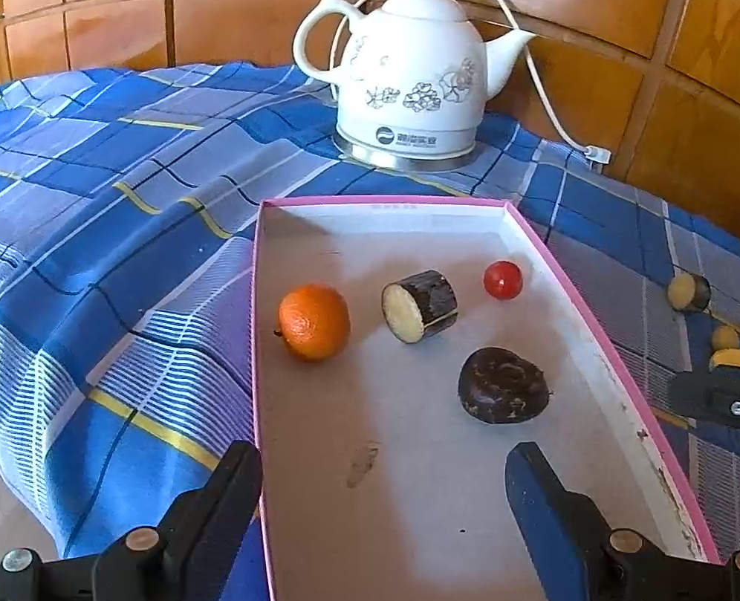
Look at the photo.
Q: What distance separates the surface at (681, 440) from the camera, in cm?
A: 22.4
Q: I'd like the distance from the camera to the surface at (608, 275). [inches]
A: 13.4
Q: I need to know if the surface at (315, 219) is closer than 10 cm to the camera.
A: no
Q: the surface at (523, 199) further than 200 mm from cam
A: yes
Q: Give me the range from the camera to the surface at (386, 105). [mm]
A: 393
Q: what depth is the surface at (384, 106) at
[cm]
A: 39.5
